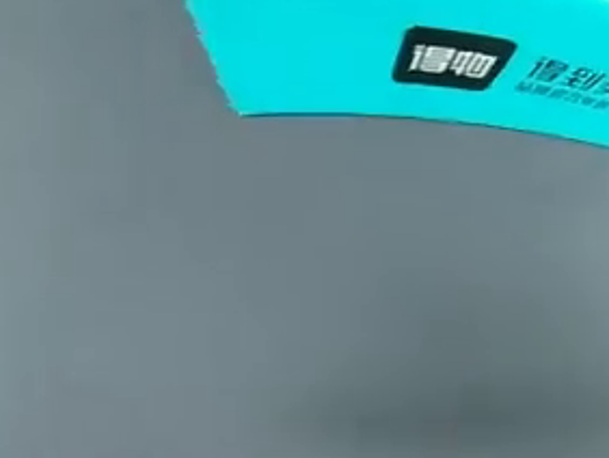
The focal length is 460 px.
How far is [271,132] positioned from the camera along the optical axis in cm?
29.3

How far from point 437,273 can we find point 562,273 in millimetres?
93

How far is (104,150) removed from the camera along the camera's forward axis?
11.55 inches

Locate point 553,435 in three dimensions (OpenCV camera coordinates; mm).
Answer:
(173, 130, 251)

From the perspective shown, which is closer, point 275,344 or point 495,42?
point 495,42

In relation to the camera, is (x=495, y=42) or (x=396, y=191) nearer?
(x=495, y=42)

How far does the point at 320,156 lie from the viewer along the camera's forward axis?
28.9 cm

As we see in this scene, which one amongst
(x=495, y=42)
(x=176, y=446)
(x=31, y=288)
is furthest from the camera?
(x=31, y=288)

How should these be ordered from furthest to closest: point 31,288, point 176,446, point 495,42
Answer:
point 31,288 > point 176,446 > point 495,42

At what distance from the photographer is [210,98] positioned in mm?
299

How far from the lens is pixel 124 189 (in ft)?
0.94

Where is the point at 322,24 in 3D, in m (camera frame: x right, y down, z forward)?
(0.009, -0.096, 0.196)

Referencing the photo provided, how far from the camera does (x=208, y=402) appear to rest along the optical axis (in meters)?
0.26

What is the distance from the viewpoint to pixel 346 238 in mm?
279

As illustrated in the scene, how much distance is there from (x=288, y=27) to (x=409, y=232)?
5.69 inches

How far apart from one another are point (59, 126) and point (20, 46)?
0.354ft

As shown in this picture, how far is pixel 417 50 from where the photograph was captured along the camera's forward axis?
21.4cm

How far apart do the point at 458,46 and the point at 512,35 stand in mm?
28

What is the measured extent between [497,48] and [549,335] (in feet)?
0.60

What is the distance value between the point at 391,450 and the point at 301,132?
0.686 feet

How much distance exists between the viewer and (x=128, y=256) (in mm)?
278

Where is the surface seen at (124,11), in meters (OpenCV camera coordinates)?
(-0.139, -0.183, 0.318)
